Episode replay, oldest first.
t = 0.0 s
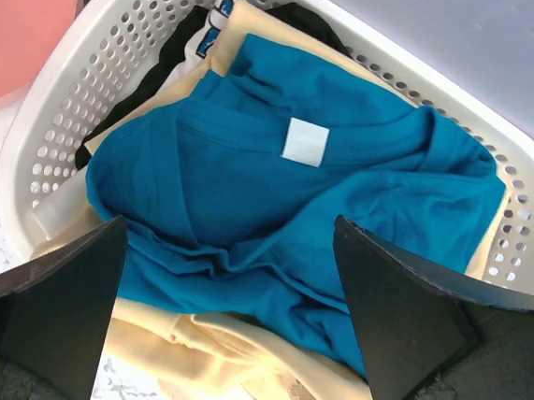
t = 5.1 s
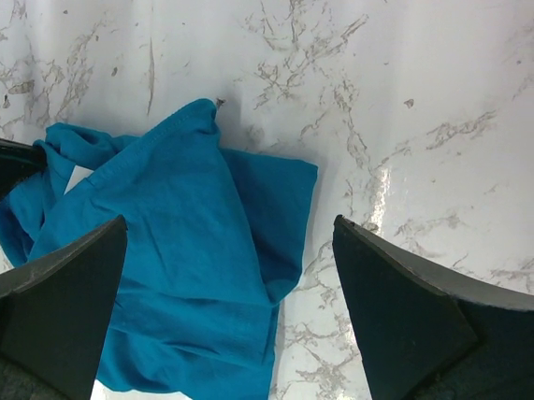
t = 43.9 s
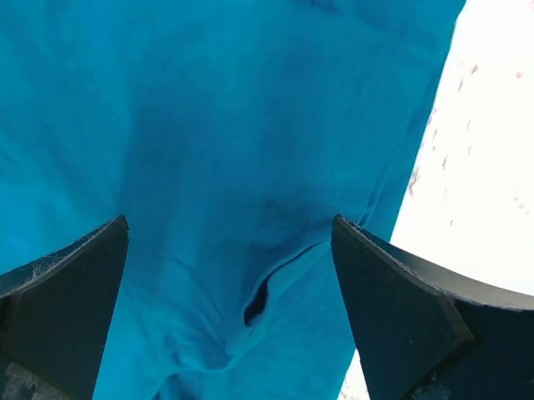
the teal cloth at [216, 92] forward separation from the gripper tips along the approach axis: 64 mm.
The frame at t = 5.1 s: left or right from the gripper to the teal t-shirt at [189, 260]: Left.
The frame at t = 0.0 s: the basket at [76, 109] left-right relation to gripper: Left.
